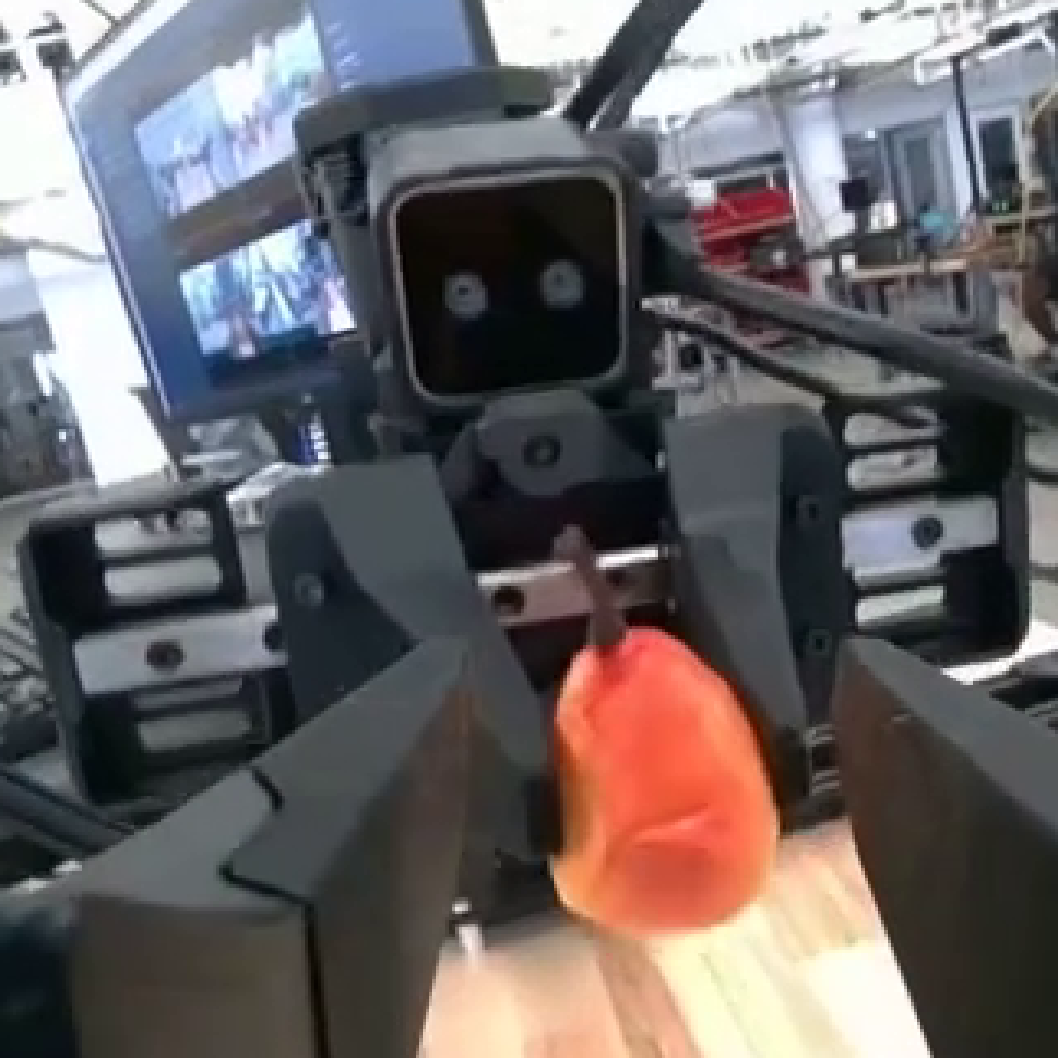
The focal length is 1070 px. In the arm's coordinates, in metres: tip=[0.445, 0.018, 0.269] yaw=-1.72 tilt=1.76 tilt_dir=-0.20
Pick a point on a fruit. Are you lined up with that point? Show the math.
Fruit: pixel (650, 774)
Where the gripper would land if it went straight down: (677, 761)
Error right in the image ≈ -0.003 m
Error up in the image ≈ 0.000 m
Image right, in the arm's axes = (cos(yaw), sin(yaw)) = (cos(-1.72), sin(-1.72)) = (-0.149, -0.989)
Image up, in the arm's axes = (-sin(yaw), cos(yaw)) = (0.989, -0.149)
Move = error right × image right + error up × image up = -0.003 × (-0.149, -0.989) + 0.000 × (0.989, -0.149) = (0.000, 0.003) m
New position = tip + move = (0.445, 0.018) + (0.000, 0.003) = (0.445, 0.021) m
Length of the move = √(0.000² + 0.003²) = 0.003 m
Lined up (within 0.02 m)? 0.003 < 0.02, so yes
